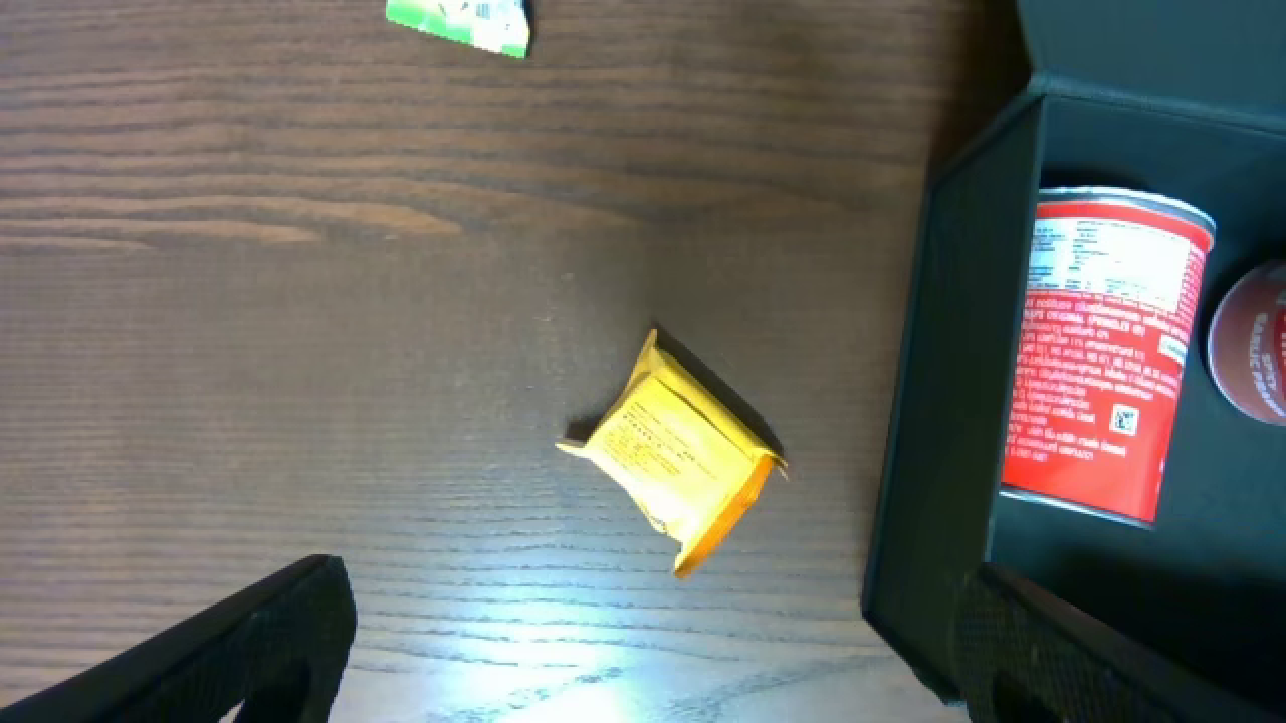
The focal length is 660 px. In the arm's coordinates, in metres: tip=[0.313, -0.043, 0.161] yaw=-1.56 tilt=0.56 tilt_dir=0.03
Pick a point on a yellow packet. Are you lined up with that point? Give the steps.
Yellow packet: at (676, 452)
Spot straight below the gripper: (647, 496)
Gap right in the picture: about 0.010 m
Gap up in the picture: about 0.016 m
Picture right, in the arm's axes = (cos(yaw), sin(yaw)) = (cos(-1.56), sin(-1.56)) = (0.011, -1.000)
Picture up, in the arm's axes = (-sin(yaw), cos(yaw)) = (1.000, 0.011)
Move = gap right * picture right + gap up * picture up = 0.010 * (0.011, -1.000) + 0.016 * (1.000, 0.011) = (0.016, -0.010) m
Target = tip + move = (0.313, -0.043) + (0.016, -0.010) = (0.329, -0.053) m
Distance to move = sqrt(0.016^2 + (-0.010)^2) = 0.019 m
Lined up (within 0.02 m)? 0.019 < 0.02, so yes
